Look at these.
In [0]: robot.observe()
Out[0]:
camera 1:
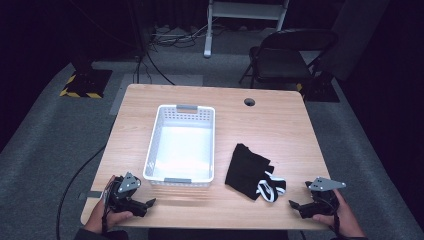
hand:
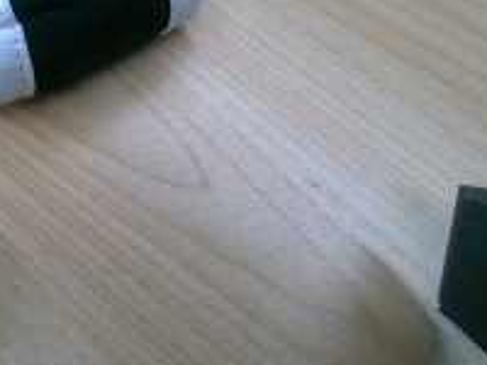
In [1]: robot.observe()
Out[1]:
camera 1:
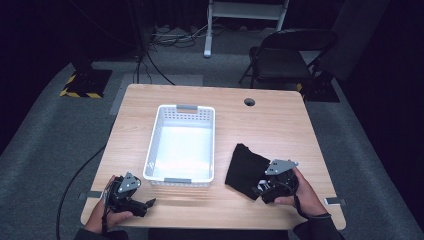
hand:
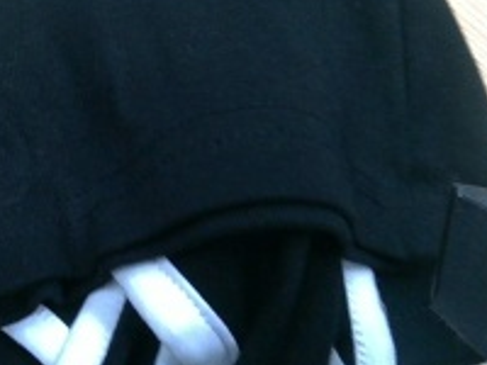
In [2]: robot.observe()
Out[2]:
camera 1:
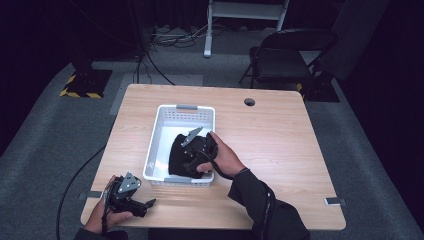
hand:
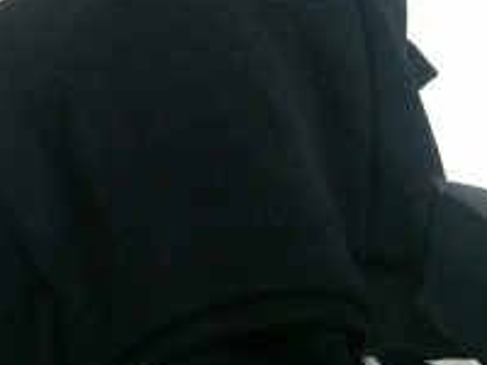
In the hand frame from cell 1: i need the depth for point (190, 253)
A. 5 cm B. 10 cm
B.
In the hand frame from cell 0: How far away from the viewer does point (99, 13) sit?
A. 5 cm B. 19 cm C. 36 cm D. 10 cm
D.
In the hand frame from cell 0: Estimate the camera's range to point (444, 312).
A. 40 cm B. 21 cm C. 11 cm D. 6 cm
C.
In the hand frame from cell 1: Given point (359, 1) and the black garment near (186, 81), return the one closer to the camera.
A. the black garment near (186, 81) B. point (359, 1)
A.
